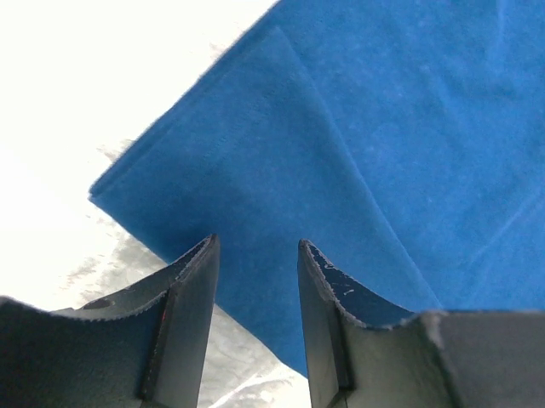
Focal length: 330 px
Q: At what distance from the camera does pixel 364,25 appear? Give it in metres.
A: approximately 0.171 m
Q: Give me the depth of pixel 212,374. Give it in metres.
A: approximately 0.182 m
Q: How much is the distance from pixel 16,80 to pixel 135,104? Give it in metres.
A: approximately 0.042 m
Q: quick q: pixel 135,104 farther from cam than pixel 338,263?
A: no
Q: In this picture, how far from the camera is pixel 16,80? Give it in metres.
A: approximately 0.124 m
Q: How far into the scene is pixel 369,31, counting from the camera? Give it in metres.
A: approximately 0.173 m
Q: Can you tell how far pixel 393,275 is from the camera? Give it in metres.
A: approximately 0.212 m
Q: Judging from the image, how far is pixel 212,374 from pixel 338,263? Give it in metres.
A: approximately 0.094 m
